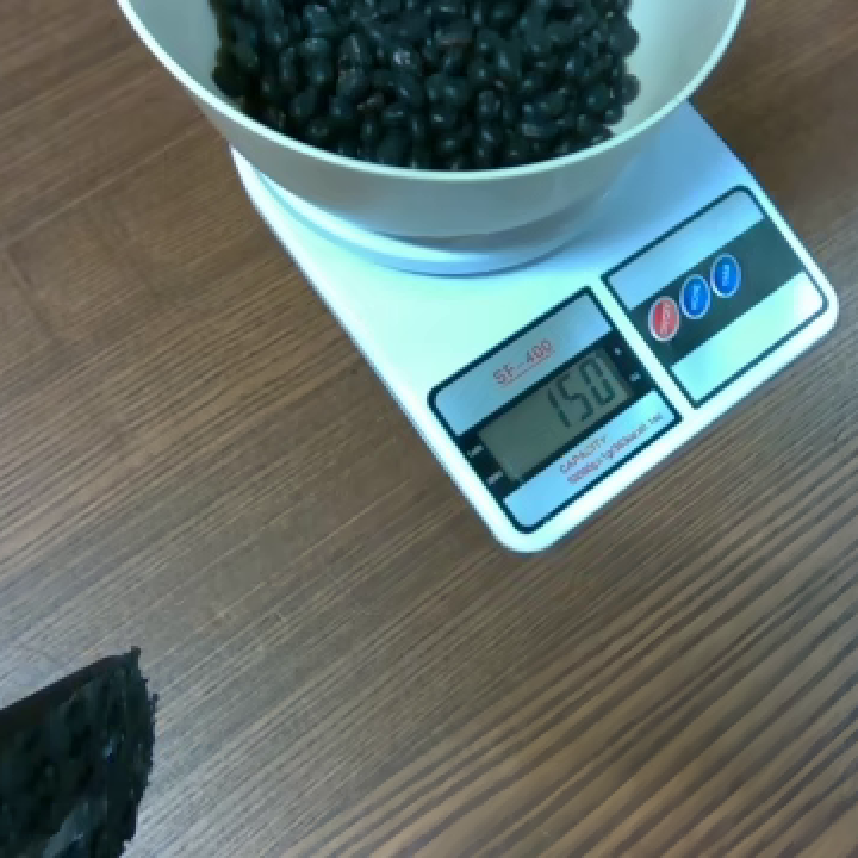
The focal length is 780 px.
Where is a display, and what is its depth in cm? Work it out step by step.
Position in the image: (582, 396)
Opposite edges: (496, 457), (616, 370)
Size in the image = √((616 − 496)² + (457 − 370)²) = 148 px
True size ≈ 5.0 cm
Depth = focal length × true size / size in the image = 780 × 5.0 / 148 = 26.4 cm
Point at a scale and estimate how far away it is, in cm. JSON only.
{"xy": [566, 337], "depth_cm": 25.6}
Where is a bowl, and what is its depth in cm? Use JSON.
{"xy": [413, 203], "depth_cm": 18.1}
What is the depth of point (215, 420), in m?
0.26
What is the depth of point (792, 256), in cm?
27.6
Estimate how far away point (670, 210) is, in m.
0.27
